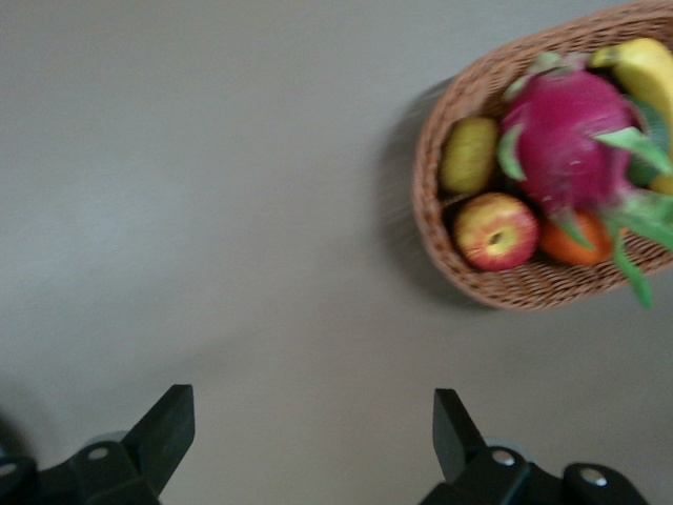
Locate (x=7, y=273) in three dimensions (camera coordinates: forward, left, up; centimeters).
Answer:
(38.7, 31.8, -1.5)

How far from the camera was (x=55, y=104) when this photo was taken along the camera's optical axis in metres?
0.366

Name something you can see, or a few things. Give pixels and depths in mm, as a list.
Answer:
- red apple (495,231): 360 mm

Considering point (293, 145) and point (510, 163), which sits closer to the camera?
point (510, 163)

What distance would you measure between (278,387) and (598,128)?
381 millimetres

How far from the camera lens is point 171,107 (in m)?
0.378

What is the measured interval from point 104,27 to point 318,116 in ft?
0.667

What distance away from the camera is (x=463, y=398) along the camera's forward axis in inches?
18.41

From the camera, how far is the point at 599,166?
321 millimetres

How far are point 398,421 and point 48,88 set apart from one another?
0.482 meters

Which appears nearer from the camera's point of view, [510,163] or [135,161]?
[510,163]

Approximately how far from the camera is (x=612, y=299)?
1.533 feet

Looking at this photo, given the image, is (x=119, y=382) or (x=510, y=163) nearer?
(x=510, y=163)

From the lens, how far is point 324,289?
1.399 feet

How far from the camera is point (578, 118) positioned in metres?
0.314

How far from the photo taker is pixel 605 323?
472 mm

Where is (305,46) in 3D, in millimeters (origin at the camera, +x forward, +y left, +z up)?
(382, 32, 198)

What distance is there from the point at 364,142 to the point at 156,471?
1.128 feet
